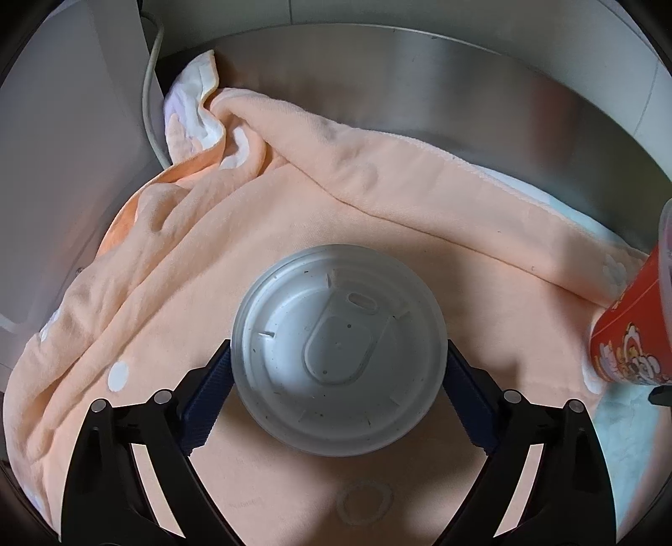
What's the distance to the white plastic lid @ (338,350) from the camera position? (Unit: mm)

107

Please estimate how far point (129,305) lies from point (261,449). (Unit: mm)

111

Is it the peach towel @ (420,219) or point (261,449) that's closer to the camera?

point (261,449)

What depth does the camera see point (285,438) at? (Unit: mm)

85

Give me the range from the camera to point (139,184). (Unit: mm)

164

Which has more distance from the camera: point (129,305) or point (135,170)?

point (135,170)

